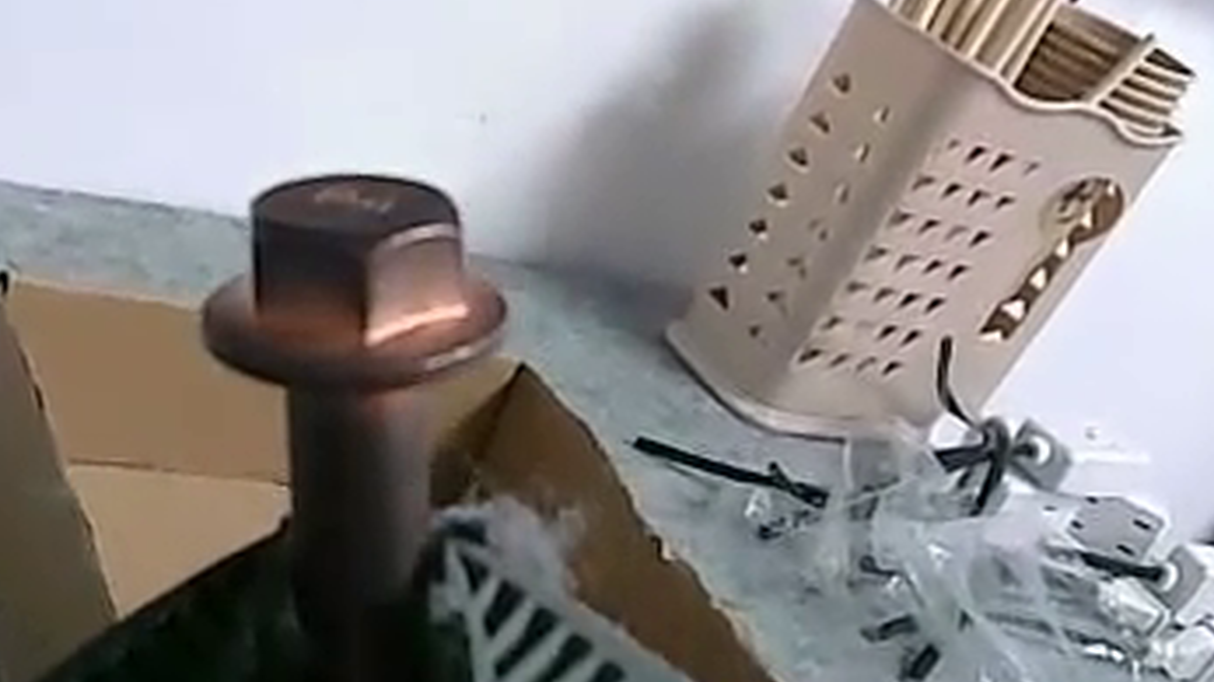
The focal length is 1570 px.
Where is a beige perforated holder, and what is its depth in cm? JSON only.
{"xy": [939, 204], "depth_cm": 60.9}
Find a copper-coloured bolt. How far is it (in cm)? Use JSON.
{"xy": [355, 309], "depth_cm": 11.3}
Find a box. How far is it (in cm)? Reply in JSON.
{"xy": [113, 459], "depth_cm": 39.2}
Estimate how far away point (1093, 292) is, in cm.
83.3
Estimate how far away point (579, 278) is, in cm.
66.9
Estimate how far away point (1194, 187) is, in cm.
82.7
